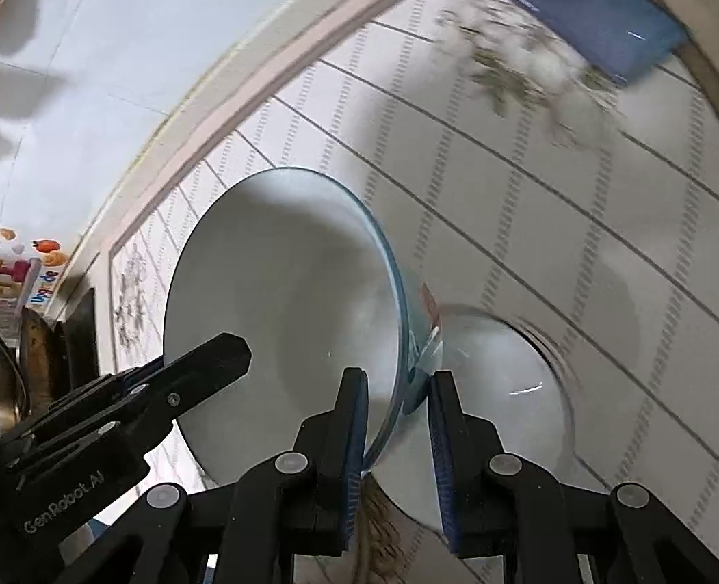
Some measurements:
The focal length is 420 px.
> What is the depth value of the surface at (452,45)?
11.2 inches.
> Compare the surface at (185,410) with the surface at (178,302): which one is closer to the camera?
Closer: the surface at (185,410)
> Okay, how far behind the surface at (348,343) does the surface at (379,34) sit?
By about 6.7 inches.
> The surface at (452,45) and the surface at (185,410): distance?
approx 12.1 inches
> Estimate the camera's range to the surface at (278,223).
5.9 inches, roughly.
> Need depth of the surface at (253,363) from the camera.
I'd say 6.6 inches.
